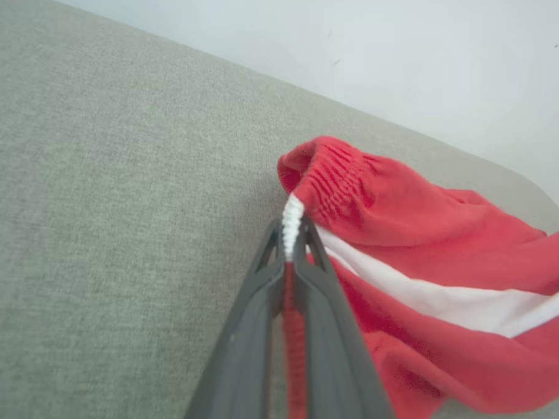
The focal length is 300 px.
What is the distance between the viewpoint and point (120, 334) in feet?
0.40

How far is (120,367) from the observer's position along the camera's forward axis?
0.11 metres

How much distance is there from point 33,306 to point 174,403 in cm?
6.7

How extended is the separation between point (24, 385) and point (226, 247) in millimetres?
98

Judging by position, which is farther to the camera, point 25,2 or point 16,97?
point 25,2

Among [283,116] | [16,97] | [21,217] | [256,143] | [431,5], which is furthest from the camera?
[431,5]

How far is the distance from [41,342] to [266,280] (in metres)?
0.10

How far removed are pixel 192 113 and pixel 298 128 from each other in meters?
0.10

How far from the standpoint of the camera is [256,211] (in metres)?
0.19

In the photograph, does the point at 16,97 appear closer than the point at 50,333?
No

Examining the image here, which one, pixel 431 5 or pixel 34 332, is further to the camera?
pixel 431 5

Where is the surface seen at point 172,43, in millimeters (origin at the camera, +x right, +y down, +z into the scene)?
(-106, -165, 299)

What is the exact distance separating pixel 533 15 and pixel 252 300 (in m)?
0.71

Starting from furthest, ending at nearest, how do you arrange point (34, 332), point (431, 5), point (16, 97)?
point (431, 5) → point (16, 97) → point (34, 332)

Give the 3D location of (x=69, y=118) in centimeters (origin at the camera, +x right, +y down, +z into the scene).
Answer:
(-12.3, -5.4, 17.6)

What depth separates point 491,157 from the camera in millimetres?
720

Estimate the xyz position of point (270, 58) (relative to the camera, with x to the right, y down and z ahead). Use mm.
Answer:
(-14, -252, 503)

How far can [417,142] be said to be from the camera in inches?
16.34

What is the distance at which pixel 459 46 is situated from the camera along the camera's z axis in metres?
0.52

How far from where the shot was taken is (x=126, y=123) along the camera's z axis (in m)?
0.19

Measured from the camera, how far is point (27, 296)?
0.12 meters

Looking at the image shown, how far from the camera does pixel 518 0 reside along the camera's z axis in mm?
471

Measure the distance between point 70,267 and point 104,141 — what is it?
81 millimetres
